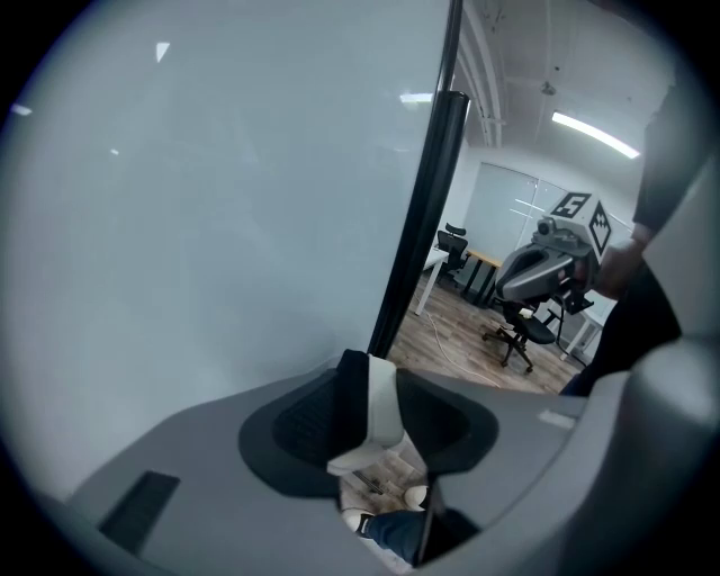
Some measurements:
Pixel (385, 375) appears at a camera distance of 0.102 metres.
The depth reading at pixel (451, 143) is 0.092 metres.
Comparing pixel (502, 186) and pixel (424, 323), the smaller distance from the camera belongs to pixel (424, 323).
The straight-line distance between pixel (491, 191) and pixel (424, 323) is 2.755 metres.
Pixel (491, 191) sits 2.406 metres from the camera.
